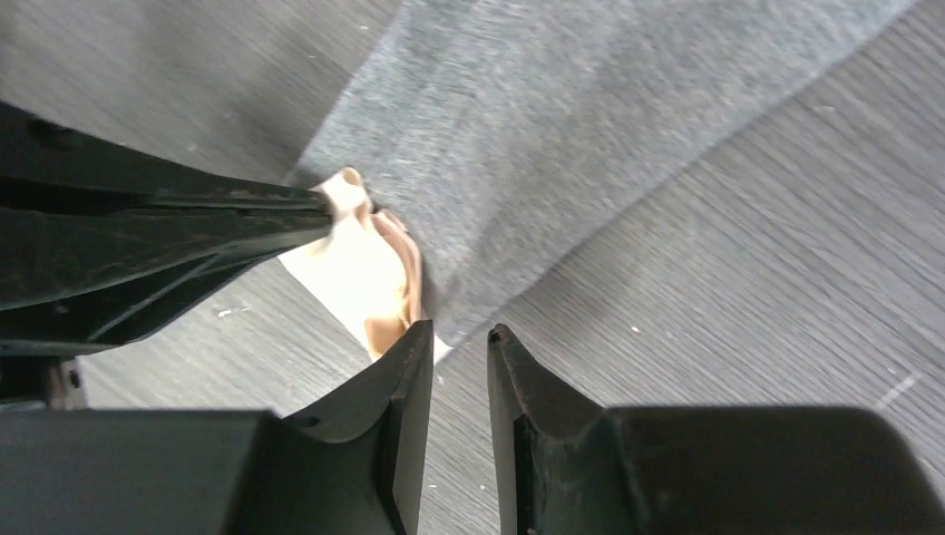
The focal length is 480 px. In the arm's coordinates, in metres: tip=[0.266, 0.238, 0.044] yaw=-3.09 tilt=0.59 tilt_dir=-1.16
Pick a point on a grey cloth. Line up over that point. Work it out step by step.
Grey cloth: at (523, 110)
Where the gripper would land: (477, 296)
Offset right in the picture ≈ 0.014 m
Offset up in the picture ≈ 0.064 m
Picture right, in the arm's axes = (cos(yaw), sin(yaw)) = (cos(-3.09), sin(-3.09)) = (-0.999, -0.052)
Picture up, in the arm's axes = (-sin(yaw), cos(yaw)) = (0.052, -0.999)
Move = offset right * picture right + offset up * picture up = 0.014 * (-0.999, -0.052) + 0.064 * (0.052, -0.999) = (-0.011, -0.065) m
New position = tip + move = (0.266, 0.238) + (-0.011, -0.065) = (0.255, 0.173) m
Distance to move = sqrt((-0.011)^2 + (-0.065)^2) = 0.066 m
Already lined up (within 0.02 m)? 0.066 >= 0.02, so no
